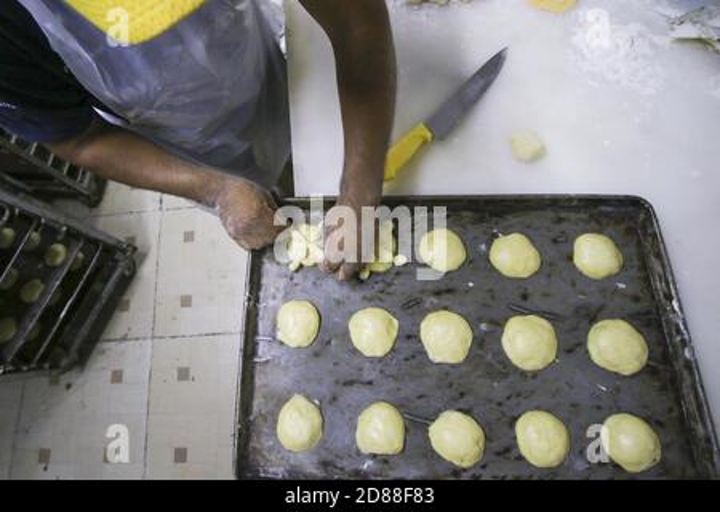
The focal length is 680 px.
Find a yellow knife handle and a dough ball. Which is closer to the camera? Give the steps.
Yellow knife handle: at (407, 149), depth ≈ 111.0 cm
Dough ball: at (631, 442), depth ≈ 92.5 cm
Depths: 92.5 < 111.0
Closer: dough ball
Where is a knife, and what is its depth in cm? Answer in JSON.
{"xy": [445, 116], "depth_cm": 113.4}
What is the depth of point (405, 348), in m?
1.03
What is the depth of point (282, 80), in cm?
124.9
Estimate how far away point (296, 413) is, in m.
0.99
